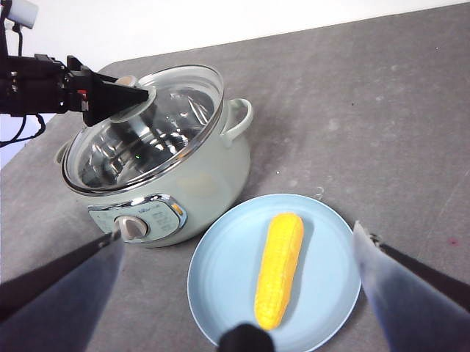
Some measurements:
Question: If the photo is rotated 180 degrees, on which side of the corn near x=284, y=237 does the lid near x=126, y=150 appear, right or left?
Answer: Right.

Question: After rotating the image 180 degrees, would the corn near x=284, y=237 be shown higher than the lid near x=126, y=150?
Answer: Yes.

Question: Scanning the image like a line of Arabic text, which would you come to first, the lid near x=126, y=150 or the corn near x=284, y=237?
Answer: The corn.

